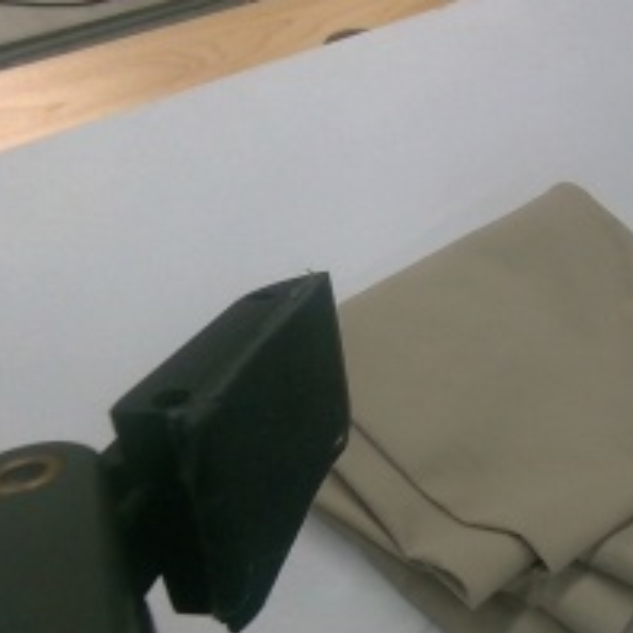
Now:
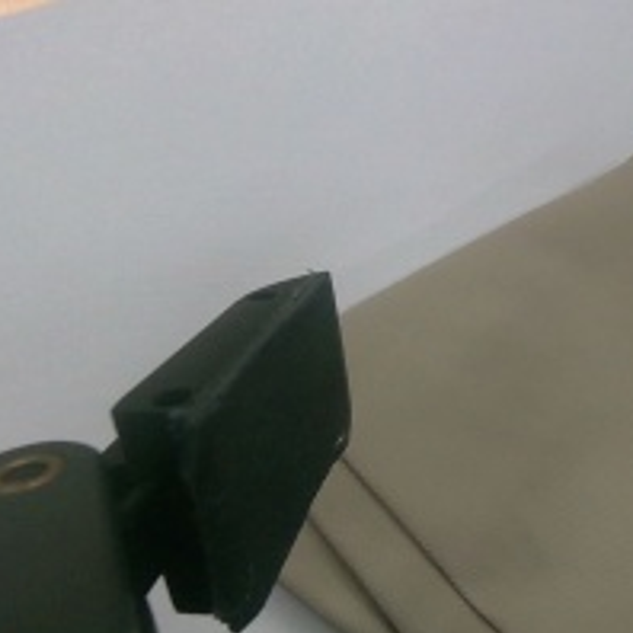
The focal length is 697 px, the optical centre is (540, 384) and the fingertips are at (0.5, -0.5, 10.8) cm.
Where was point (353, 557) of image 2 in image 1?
[346, 474]
